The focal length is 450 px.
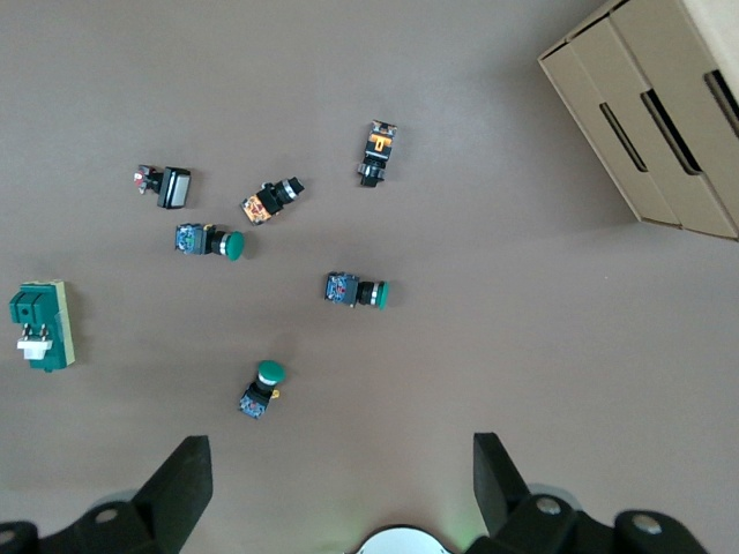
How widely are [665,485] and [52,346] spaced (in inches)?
35.34

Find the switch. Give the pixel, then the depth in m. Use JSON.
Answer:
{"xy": [40, 326], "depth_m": 0.580}

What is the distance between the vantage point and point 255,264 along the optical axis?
0.595 m

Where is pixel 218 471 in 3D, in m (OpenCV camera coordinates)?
(-0.233, 0.293, 0.675)

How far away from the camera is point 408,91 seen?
53.7 cm

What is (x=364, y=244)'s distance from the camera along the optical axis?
0.584m

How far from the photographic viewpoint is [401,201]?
0.570m

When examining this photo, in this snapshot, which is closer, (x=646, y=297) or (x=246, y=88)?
(x=246, y=88)

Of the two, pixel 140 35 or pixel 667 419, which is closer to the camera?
pixel 140 35

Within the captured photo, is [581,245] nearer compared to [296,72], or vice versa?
[296,72]

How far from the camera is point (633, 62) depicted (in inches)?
14.55

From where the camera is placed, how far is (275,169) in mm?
563

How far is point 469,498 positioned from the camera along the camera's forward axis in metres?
0.675

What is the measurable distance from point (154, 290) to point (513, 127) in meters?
0.515

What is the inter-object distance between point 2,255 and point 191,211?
0.271 m

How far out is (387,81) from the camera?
53.5 centimetres

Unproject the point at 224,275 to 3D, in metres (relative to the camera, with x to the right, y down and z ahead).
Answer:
(-0.198, -0.005, 0.599)

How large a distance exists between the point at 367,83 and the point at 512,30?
0.586ft
